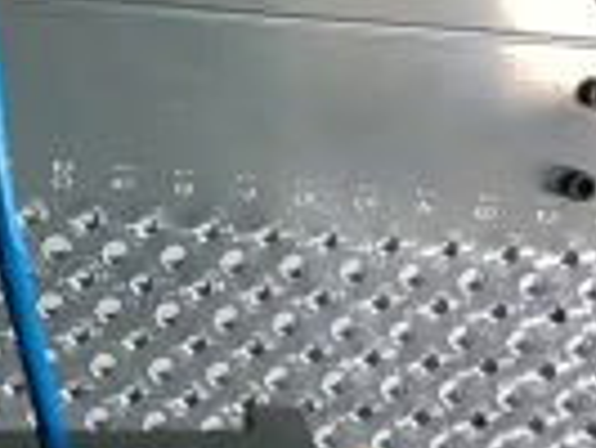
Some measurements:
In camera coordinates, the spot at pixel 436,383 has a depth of 47 cm.
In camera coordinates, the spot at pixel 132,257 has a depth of 45 cm.
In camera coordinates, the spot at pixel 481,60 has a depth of 45 cm.
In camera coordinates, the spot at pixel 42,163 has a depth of 43 cm.
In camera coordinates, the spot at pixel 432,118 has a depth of 45 cm.
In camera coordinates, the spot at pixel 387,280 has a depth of 46 cm.
